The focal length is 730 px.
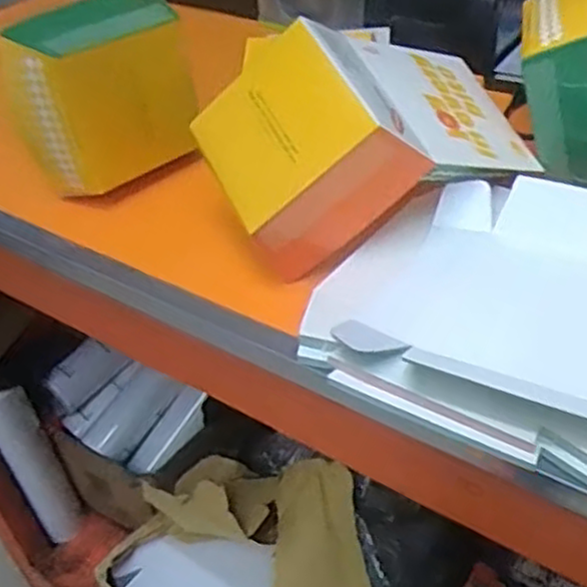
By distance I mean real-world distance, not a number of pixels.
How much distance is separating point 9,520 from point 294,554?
1.581 feet

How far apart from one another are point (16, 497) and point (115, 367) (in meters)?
0.241

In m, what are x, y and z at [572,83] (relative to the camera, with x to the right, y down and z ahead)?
(0.164, -0.123, 0.419)

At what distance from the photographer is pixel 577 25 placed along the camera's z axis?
41.0 cm

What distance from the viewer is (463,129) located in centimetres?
43.7

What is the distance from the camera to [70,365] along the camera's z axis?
1073 mm

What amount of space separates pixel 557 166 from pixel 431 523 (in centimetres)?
55.4

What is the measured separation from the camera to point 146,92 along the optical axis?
0.501m

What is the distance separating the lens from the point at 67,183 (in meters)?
0.502

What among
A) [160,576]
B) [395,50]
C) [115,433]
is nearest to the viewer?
[395,50]

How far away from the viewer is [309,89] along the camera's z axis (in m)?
0.389

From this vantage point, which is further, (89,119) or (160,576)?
(160,576)

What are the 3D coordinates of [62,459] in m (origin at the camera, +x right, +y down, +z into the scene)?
(-0.342, 0.251, 1.134)

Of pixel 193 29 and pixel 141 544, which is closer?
pixel 193 29

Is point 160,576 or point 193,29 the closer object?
point 193,29

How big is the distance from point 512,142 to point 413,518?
1.808ft

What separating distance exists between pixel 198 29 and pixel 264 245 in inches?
7.60

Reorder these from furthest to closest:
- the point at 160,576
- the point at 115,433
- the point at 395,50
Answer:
the point at 115,433
the point at 160,576
the point at 395,50

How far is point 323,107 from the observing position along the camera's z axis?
1.254 ft

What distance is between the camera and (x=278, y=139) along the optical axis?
15.37 inches

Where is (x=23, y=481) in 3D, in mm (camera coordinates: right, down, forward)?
(-391, 277, 1111)

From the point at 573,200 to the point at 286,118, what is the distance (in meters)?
0.165

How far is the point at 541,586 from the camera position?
30.03 inches
